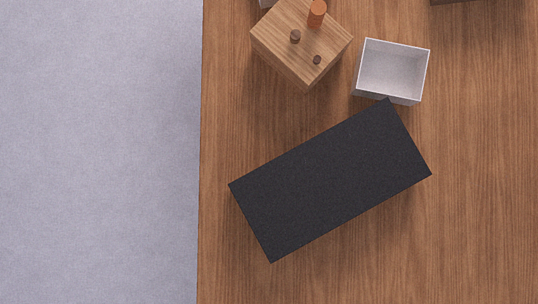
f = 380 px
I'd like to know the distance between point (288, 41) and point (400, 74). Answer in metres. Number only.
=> 0.189
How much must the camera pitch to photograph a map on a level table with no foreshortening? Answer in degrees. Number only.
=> 3
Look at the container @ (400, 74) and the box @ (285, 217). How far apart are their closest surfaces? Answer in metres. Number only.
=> 0.006
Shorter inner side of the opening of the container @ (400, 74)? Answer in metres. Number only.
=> 0.072
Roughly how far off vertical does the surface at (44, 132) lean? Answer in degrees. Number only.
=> 90
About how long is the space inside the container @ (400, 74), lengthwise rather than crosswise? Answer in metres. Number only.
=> 0.090
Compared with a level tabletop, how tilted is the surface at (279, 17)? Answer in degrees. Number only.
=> 0
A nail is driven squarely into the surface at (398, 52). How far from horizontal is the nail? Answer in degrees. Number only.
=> 2
